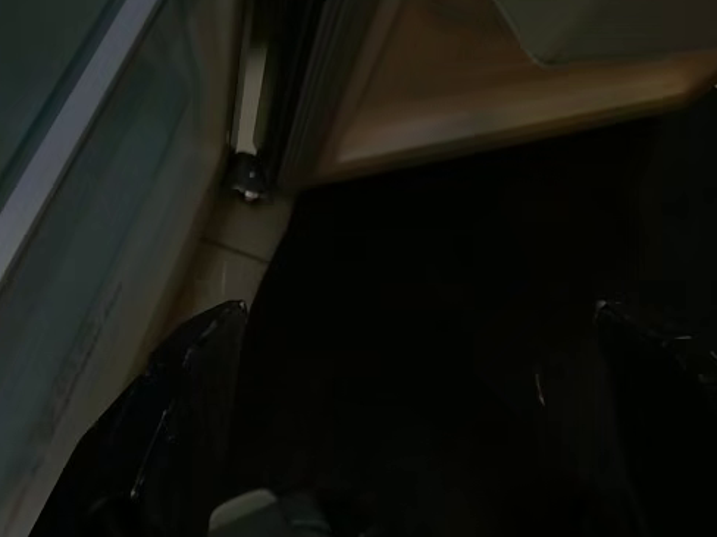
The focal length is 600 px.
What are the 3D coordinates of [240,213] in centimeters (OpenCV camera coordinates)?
(-11.0, -5.2, 56.3)

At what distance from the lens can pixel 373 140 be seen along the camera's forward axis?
0.503 m

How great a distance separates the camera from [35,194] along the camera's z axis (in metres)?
0.213

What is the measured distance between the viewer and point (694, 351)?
81 mm

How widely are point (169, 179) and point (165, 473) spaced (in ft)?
1.163

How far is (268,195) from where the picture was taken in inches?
21.30

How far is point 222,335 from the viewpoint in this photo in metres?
0.098

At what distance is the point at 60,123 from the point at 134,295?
0.195 m

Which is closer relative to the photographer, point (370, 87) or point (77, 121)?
point (77, 121)

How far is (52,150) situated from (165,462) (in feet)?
0.599

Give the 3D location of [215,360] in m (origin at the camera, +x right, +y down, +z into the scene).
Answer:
(-0.022, 0.014, 0.095)

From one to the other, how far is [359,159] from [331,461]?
255mm

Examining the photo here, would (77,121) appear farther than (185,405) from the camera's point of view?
Yes

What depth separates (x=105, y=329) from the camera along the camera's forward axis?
369mm

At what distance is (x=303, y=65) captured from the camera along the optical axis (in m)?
0.386

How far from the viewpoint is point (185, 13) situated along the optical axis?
318 millimetres

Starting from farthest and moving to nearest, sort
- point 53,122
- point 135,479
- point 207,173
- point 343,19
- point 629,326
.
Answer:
point 207,173, point 343,19, point 53,122, point 629,326, point 135,479

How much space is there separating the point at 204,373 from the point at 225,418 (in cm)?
1.4

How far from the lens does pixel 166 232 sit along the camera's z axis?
429 millimetres

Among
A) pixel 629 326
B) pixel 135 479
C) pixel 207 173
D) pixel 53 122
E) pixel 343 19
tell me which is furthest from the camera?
pixel 207 173

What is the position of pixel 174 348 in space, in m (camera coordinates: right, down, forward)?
(-0.027, 0.012, 0.088)

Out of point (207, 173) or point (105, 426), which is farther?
point (207, 173)

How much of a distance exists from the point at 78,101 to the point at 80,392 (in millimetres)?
194
